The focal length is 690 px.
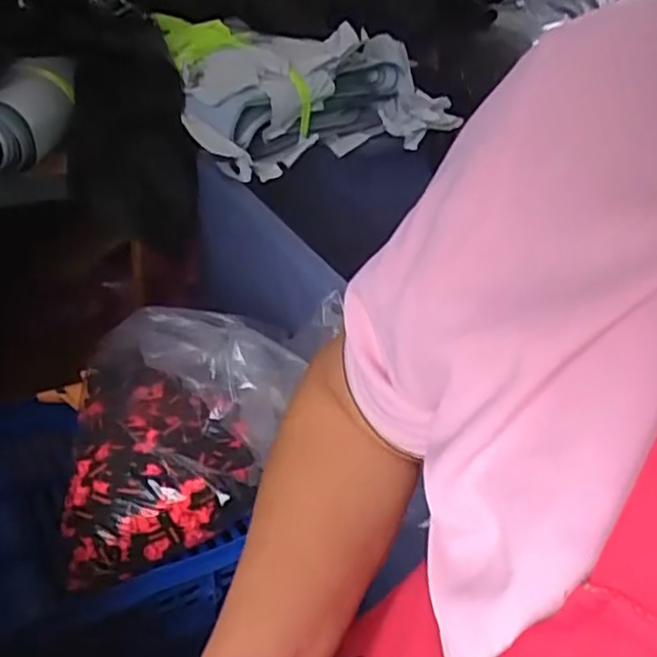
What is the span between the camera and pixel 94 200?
104.0 centimetres

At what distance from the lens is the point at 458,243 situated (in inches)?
9.14

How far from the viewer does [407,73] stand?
49.13 inches

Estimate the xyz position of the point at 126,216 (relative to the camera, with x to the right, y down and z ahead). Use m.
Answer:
(-0.315, -0.175, 1.084)

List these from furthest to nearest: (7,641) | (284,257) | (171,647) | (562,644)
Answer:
1. (284,257)
2. (171,647)
3. (7,641)
4. (562,644)

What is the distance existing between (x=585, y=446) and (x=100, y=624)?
1.903ft

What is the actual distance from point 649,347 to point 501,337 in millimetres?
41

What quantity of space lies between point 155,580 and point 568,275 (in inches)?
22.08

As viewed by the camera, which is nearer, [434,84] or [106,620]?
[106,620]

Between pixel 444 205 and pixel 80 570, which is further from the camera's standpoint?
pixel 80 570

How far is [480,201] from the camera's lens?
0.752 ft

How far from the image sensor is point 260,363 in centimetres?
62.9

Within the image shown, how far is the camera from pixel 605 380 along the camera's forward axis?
0.194 meters

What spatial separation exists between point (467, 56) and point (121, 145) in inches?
27.79

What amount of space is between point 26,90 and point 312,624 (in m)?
0.900

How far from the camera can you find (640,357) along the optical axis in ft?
0.627

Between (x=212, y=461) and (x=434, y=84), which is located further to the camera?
(x=434, y=84)

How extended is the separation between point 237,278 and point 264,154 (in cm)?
19.5

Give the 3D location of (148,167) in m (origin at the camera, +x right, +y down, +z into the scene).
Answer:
(-0.264, -0.237, 1.022)

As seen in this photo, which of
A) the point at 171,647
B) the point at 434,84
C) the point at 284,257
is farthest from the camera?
the point at 434,84

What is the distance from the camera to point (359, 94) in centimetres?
117.8

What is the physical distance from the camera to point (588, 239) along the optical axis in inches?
8.07

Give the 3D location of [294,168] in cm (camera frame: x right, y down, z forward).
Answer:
(-5.3, -25.1, 108.6)
